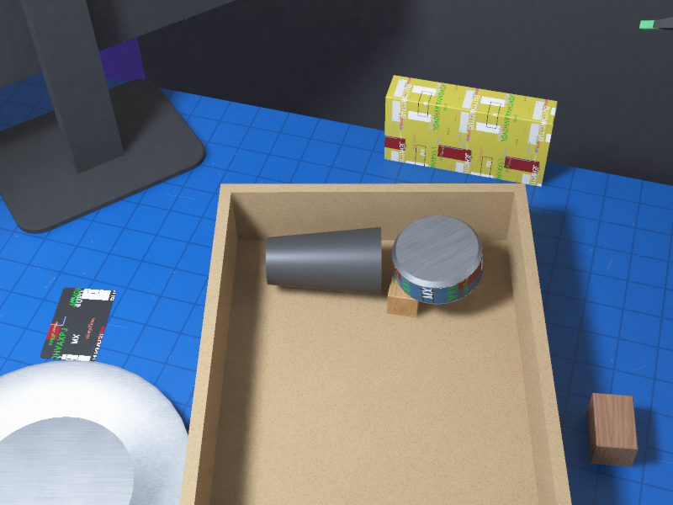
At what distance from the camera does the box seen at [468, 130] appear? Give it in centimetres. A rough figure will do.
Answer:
106 centimeters
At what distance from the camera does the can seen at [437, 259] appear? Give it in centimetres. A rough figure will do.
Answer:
94 centimeters
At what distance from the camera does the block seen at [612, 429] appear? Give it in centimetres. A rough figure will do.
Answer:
86 centimeters
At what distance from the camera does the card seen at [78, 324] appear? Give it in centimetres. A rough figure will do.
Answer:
98 centimeters
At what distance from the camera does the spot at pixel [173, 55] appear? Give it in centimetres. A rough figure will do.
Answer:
165 centimeters
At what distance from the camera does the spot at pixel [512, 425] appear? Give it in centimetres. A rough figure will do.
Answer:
90 centimeters
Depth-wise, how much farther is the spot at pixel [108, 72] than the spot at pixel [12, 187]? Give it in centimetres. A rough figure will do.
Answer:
114 centimeters
